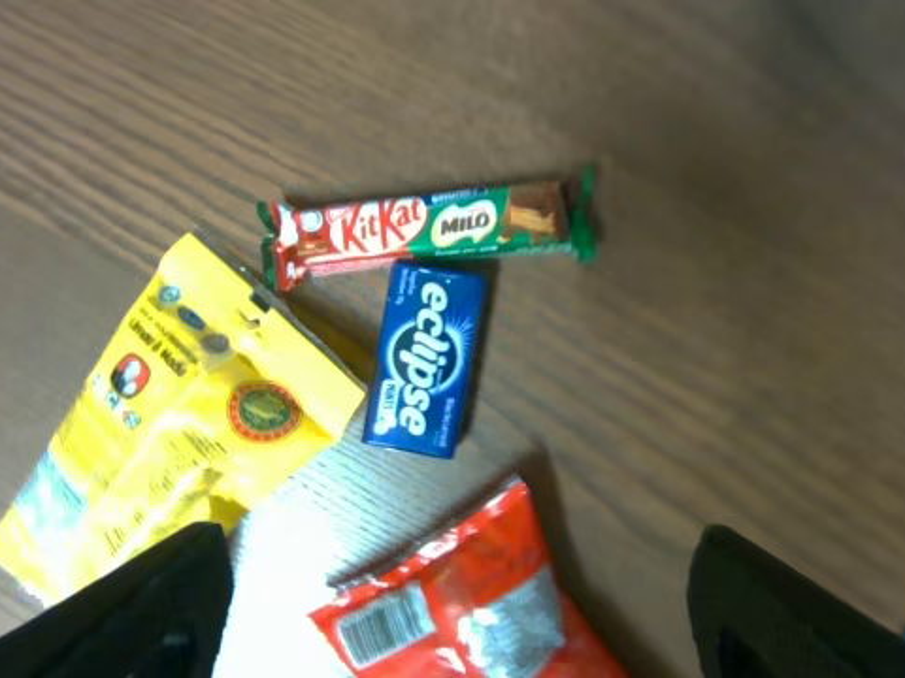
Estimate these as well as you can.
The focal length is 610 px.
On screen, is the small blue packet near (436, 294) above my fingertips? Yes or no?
yes

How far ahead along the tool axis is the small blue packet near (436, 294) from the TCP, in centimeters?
approximately 16.3 centimeters

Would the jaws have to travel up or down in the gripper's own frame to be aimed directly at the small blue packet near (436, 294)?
down

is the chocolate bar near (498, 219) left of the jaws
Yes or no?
no

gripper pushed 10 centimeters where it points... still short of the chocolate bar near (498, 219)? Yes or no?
yes

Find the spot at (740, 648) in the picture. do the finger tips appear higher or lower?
higher

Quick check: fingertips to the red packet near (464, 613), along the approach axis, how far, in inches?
approximately 3.8 inches

